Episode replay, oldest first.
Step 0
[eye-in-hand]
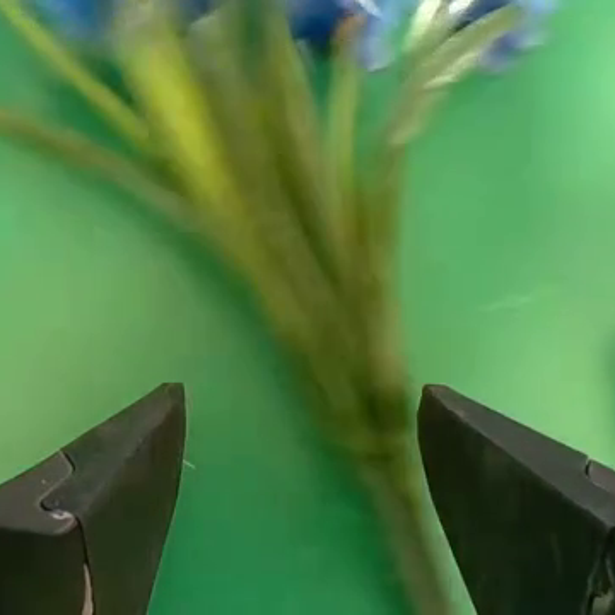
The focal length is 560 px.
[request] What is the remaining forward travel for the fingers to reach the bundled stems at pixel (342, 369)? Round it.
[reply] 0.01 m
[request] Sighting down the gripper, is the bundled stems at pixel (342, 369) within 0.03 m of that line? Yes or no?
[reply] Yes
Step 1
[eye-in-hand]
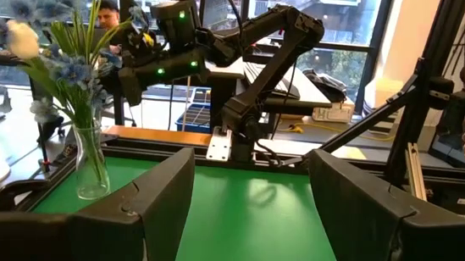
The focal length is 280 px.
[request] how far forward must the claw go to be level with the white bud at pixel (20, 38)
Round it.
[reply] 0.25 m
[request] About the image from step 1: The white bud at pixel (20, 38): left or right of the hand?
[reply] Left
